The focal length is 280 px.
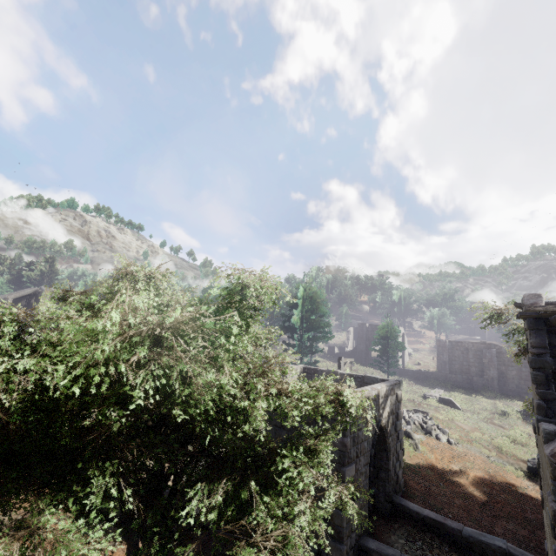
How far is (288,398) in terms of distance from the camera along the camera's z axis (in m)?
4.80

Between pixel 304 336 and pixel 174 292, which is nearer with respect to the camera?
pixel 174 292

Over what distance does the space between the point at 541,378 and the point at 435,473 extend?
9462 millimetres

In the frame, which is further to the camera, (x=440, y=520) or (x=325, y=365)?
(x=325, y=365)

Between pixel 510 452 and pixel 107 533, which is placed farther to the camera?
pixel 510 452

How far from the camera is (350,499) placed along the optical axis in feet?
16.9

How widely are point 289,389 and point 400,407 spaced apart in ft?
34.9

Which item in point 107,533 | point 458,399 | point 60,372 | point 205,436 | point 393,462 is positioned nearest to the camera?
point 60,372

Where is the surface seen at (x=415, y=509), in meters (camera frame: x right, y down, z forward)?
(5.39, 9.09, 10.84)

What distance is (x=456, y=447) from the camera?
58.7 feet

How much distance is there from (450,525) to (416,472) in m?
4.83

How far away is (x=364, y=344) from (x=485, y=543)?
3349 cm

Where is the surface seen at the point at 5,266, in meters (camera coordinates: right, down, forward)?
(-66.93, -2.58, 68.69)

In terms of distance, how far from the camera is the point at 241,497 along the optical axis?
4.60 meters

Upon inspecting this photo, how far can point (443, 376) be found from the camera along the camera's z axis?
3651cm

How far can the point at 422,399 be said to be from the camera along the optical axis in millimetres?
27953

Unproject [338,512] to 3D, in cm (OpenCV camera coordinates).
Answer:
(187, 718, 847)

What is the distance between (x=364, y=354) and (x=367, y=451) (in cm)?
3384

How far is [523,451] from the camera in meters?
19.7

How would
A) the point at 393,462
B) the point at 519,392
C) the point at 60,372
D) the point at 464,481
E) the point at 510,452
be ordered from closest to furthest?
the point at 60,372
the point at 393,462
the point at 464,481
the point at 510,452
the point at 519,392

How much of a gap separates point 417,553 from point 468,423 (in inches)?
728

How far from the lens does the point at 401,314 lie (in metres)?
76.0

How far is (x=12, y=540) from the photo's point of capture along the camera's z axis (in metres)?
3.63
